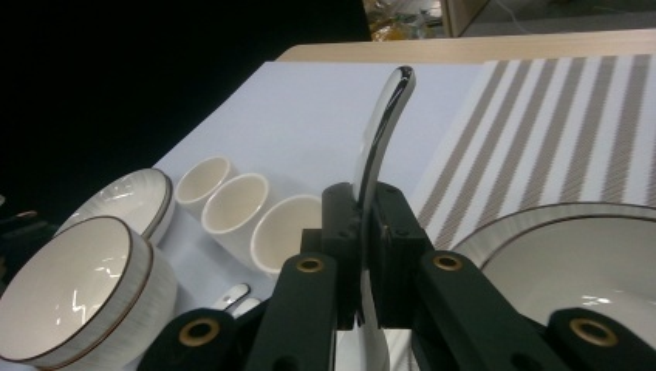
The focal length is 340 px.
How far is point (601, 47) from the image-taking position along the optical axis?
0.334m

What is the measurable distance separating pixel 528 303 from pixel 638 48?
301 mm

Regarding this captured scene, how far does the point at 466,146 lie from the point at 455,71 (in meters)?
0.129

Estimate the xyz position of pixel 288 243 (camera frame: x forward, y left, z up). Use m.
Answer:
(0.261, 0.030, -0.045)

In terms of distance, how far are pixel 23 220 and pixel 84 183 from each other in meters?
0.479

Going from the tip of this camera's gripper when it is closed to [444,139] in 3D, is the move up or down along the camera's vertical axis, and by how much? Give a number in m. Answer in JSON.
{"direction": "up", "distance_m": 0.051}

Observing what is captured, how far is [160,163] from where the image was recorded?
0.540m

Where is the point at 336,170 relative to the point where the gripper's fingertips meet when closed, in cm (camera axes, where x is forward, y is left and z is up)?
(24.5, -0.1, 2.2)

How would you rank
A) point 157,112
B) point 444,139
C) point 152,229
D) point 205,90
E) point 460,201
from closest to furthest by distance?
point 460,201
point 444,139
point 152,229
point 157,112
point 205,90

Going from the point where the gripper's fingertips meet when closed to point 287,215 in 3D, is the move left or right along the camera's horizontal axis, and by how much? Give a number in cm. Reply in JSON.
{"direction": "left", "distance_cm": 3.9}

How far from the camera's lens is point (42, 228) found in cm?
45.2

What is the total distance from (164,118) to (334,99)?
705 mm

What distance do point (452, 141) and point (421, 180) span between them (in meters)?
0.053

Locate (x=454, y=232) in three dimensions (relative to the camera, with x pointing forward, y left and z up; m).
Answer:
(0.256, -0.096, -0.036)

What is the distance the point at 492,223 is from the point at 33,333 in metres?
0.339

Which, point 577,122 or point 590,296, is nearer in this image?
point 590,296

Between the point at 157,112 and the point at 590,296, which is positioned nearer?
the point at 590,296

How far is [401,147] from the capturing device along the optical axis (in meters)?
0.342

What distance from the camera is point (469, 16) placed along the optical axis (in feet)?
5.584

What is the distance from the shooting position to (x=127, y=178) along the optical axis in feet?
1.548

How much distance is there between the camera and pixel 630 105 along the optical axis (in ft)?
0.880

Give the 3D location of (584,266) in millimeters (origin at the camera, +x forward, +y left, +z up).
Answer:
(162, -124, -39)

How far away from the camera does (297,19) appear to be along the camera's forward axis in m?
1.261

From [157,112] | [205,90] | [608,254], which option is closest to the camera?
[608,254]

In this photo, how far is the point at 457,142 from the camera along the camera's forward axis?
316 mm

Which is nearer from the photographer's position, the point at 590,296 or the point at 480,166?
the point at 590,296

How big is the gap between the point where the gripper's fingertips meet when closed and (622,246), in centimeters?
13.2
